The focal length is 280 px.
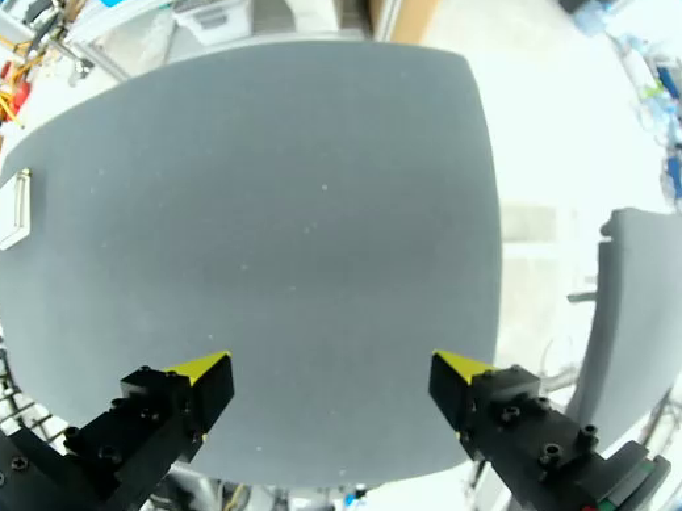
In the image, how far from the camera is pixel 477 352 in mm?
335

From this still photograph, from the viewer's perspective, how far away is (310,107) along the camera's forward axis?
0.325m

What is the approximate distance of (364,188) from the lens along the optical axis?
328 millimetres

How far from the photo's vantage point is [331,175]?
12.85 inches

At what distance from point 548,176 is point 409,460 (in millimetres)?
1450

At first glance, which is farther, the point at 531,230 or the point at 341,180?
the point at 531,230

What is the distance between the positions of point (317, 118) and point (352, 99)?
56 millimetres

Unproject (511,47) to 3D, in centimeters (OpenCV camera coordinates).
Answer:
(107.0, -126.7, 111.2)

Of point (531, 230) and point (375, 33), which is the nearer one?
point (375, 33)

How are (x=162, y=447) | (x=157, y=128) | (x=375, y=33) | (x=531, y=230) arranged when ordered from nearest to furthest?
(x=162, y=447) < (x=157, y=128) < (x=375, y=33) < (x=531, y=230)

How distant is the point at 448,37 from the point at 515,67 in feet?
1.459

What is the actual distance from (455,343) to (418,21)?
984 mm

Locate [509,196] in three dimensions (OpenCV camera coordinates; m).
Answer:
(0.786, -0.272, 1.112)

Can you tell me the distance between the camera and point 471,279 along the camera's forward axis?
1.094ft

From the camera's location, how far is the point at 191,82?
31.8cm

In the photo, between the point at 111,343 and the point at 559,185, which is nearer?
the point at 111,343

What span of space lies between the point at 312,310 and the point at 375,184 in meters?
0.169

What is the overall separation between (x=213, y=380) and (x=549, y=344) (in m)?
1.594

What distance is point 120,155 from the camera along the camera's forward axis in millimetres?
314

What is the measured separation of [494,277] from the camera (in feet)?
1.099

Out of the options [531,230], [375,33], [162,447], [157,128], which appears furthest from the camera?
[531,230]

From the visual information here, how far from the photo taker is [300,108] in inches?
12.76

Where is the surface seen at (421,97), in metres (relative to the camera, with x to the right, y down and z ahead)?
(0.112, -0.216, 0.330)
